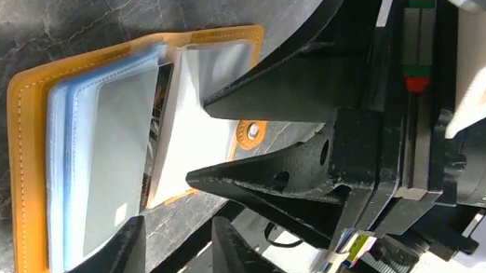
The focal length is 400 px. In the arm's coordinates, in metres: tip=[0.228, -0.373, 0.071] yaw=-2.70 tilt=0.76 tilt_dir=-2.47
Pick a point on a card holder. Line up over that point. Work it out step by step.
Card holder: pixel (44, 83)
Where the gripper would land: (104, 163)
Offset right in the image ≈ -0.015 m
Offset up in the image ≈ 0.040 m
Image right, in the arm's axes = (cos(yaw), sin(yaw)) = (cos(-2.70), sin(-2.70)) = (-0.904, -0.427)
Image up, in the arm's axes = (-sin(yaw), cos(yaw)) = (0.427, -0.904)
Move = offset right × image right + offset up × image up = -0.015 × (-0.904, -0.427) + 0.040 × (0.427, -0.904) = (0.031, -0.030) m
Goal = tip + move = (0.228, -0.373) + (0.031, -0.030) = (0.259, -0.403) m
Length of the move = √(0.031² + (-0.030)²) = 0.043 m
Already lined up (within 0.02 m)? 0.043 ≥ 0.02, so no
